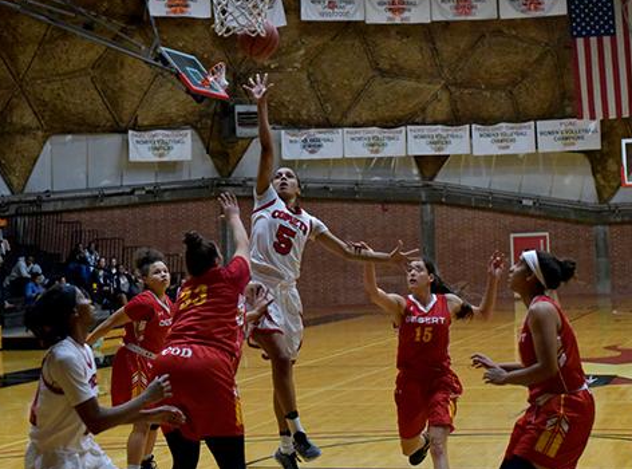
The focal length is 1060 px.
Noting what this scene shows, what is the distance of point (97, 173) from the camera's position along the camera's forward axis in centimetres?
2982

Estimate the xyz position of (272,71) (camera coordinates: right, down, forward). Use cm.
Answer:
(-125, -468, 3030)

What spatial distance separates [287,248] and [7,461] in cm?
366

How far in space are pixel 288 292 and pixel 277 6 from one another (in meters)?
22.3

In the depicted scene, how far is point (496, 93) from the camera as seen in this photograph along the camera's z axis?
31251 millimetres

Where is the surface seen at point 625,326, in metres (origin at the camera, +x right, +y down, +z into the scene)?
(5.80, 1.71, 19.90)

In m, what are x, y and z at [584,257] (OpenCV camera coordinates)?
(7.85, 0.68, 31.06)

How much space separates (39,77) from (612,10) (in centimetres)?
1608

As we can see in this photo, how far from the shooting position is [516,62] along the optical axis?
102ft

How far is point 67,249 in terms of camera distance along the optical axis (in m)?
28.8

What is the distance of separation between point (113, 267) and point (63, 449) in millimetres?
20697

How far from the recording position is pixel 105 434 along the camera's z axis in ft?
35.7

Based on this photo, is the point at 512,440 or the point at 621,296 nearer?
the point at 512,440

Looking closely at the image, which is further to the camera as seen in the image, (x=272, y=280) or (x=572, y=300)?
(x=572, y=300)

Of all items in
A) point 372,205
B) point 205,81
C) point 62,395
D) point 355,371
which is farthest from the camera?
point 372,205

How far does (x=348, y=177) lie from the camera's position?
30642 millimetres

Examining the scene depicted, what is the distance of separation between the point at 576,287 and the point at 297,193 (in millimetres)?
25140

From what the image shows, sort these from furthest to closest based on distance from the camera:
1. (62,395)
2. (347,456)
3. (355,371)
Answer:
1. (355,371)
2. (347,456)
3. (62,395)

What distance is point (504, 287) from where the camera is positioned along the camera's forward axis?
102ft

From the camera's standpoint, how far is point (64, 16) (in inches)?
1095

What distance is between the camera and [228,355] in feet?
18.2

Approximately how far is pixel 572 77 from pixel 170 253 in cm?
1266
